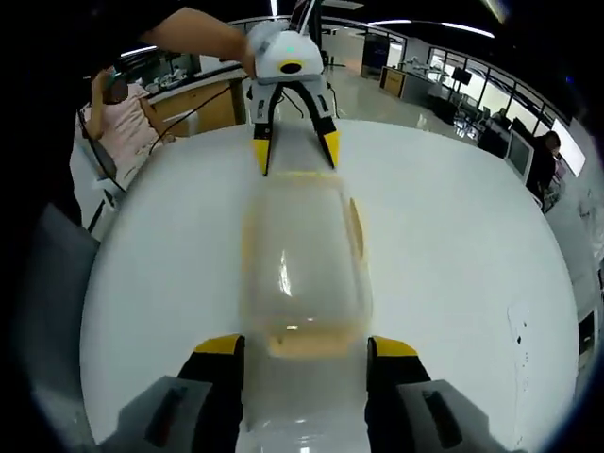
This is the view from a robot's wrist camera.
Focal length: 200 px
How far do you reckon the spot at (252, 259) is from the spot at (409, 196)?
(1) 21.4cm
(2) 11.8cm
(1)

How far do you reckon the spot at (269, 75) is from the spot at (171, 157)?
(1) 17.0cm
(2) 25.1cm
(2)

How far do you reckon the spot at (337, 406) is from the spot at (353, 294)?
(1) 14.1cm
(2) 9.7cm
(2)

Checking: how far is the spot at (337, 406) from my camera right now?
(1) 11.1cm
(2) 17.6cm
(1)

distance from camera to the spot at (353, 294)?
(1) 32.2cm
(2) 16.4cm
(2)

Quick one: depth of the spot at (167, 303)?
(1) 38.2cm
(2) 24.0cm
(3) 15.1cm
(3)

